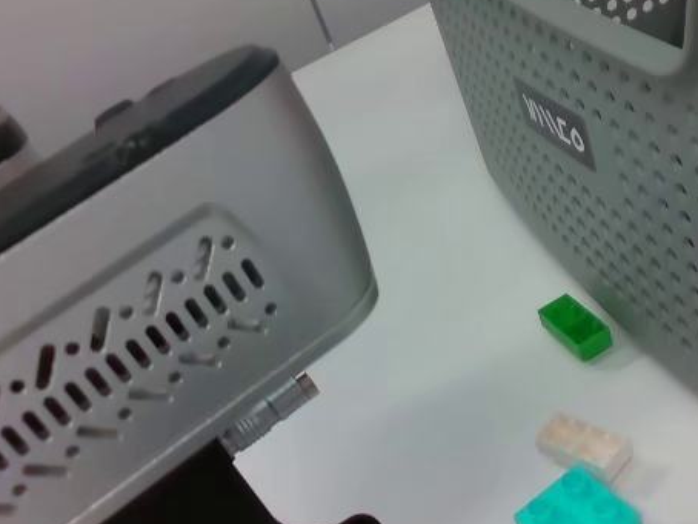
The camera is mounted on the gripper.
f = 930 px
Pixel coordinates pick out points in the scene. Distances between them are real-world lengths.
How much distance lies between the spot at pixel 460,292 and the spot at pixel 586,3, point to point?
194 mm
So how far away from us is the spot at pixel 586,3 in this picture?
524 mm
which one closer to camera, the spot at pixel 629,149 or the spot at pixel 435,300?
the spot at pixel 629,149
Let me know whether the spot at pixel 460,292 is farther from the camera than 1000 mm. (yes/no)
no
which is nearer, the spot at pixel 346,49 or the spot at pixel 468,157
the spot at pixel 468,157
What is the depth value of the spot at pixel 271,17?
778 mm
